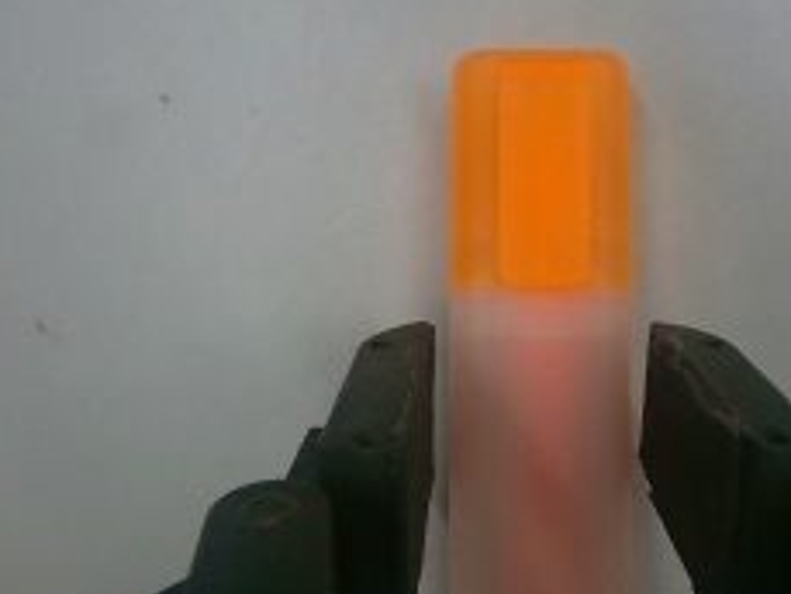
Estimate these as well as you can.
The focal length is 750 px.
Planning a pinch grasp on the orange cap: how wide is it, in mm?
About 25 millimeters, judging by the image.

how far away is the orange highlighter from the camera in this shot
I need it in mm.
Maybe 88 millimeters.

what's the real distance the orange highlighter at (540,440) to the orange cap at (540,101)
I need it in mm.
Looks like 49 millimeters.

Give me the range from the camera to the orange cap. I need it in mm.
It's roughly 106 millimeters from the lens.

